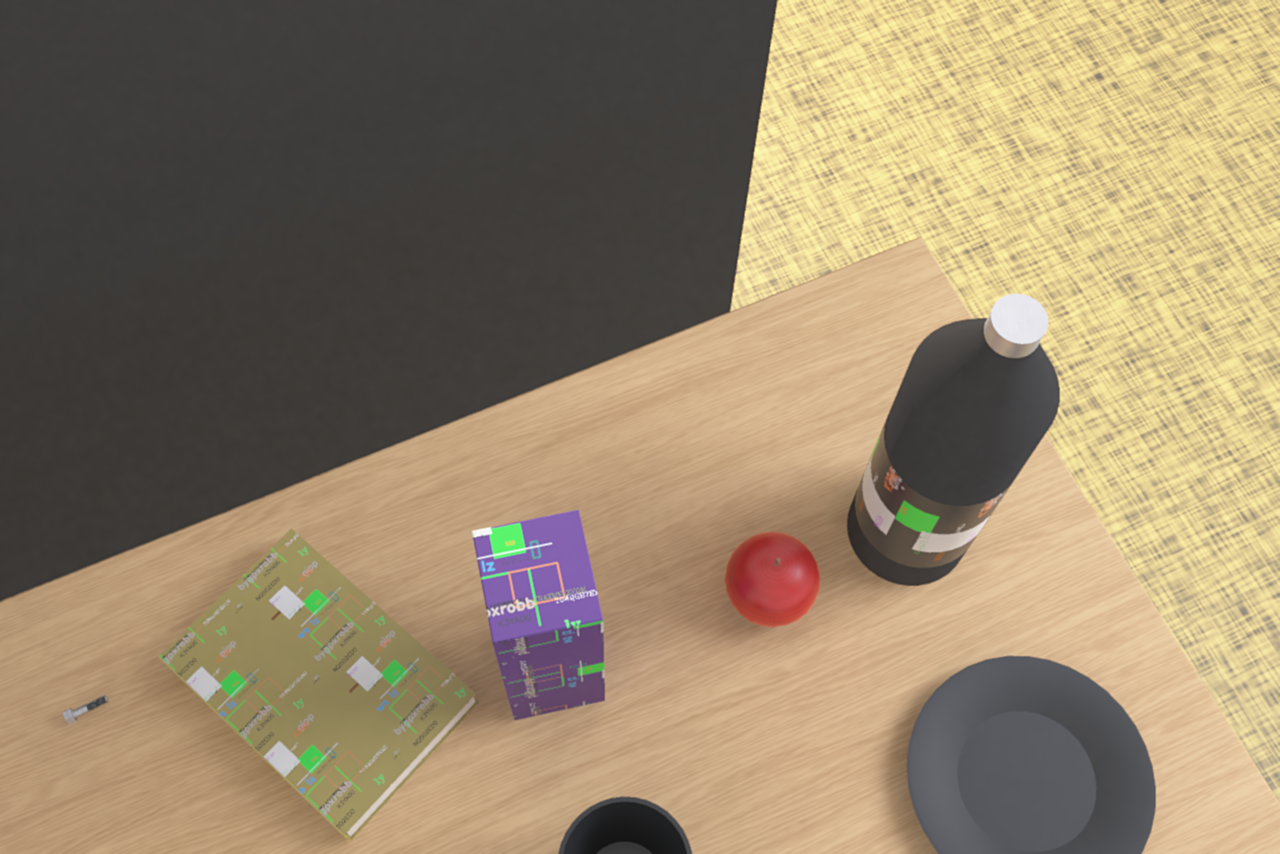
Report the depth value at the plate seen at (1029, 764).
[a] 21.6 inches
[b] 12.6 inches
[c] 37.1 inches
[c] 37.1 inches
Report the depth value at the bolt seen at (83, 709).
[a] 37.2 inches
[b] 63.6 inches
[a] 37.2 inches
Report the depth value at the bottle seen at (954, 442).
[a] 18.1 inches
[b] 31.0 inches
[b] 31.0 inches
